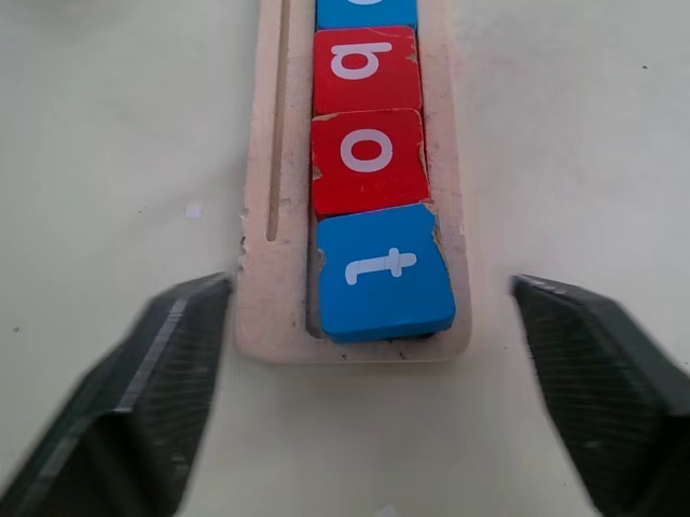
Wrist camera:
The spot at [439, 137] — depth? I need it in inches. 5 in
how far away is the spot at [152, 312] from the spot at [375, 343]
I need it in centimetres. 5 cm
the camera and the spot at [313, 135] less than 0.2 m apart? yes
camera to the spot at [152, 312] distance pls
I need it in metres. 0.07 m
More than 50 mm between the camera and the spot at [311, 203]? yes
